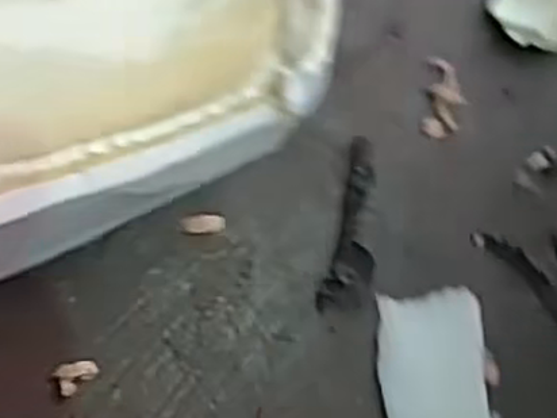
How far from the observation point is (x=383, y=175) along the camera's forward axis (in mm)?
579

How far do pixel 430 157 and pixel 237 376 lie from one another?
6.97 inches

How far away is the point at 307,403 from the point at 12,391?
0.176 meters

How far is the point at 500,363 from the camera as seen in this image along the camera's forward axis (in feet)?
1.930

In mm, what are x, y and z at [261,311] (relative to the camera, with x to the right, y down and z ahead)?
(-11, 62, 564)

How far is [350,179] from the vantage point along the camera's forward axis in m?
0.573

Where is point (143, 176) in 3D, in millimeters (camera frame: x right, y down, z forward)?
(-66, -15, 453)

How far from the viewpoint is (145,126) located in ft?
1.491

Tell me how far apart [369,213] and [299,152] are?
57 millimetres

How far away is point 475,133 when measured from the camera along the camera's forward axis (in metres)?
0.594

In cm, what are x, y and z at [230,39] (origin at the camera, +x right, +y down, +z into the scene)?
(-2.5, -8.2, 46.8)

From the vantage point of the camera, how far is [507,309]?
23.26 inches

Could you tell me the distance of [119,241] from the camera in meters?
0.536

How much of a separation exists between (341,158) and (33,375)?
221 mm

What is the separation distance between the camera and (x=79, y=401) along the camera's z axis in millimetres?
534

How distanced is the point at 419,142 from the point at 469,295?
3.80 inches

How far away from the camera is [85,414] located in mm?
535
